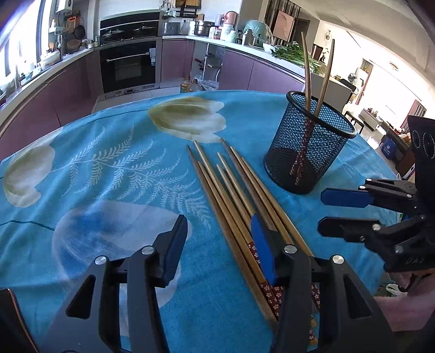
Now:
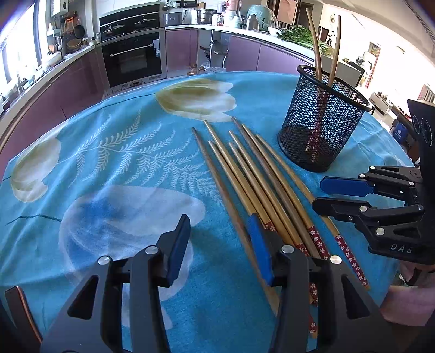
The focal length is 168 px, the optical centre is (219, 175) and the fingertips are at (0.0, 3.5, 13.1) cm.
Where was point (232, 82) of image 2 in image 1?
[223, 101]
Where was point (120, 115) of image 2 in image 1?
[114, 129]
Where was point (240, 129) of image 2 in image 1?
[228, 151]
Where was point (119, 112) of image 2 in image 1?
[113, 126]
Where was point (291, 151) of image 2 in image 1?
[275, 174]
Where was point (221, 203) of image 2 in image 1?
[207, 222]
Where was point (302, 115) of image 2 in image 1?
[289, 138]
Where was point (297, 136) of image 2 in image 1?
[283, 159]
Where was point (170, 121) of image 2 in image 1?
[161, 139]
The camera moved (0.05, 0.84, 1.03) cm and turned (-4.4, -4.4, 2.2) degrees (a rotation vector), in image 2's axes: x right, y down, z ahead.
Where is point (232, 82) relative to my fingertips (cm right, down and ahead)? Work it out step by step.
Same point in image 1: (223, 101)
Lens distortion: too large to triangulate
Depth by eye ~ 27.7 cm
Right of the camera ~ 2.4 cm
Down from the camera ~ -17.4 cm
Offset = (right, down, depth) - fingertips = (2.4, -17.4, 27.7) - (0.0, 3.5, 13.1) = (2.4, -20.9, 14.6) cm
Between the fingers? no
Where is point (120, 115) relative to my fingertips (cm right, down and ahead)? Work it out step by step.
Same point in image 1: (114, 129)
Lens distortion: too large to triangulate
Depth by eye ~ 19.3 cm
Right of the camera ~ -13.8 cm
Down from the camera ~ -8.4 cm
Offset = (right, down, depth) - fingertips = (-13.8, -8.4, 19.3) - (0.0, 3.5, 13.1) = (-13.8, -11.9, 6.2) cm
Between the fingers? no
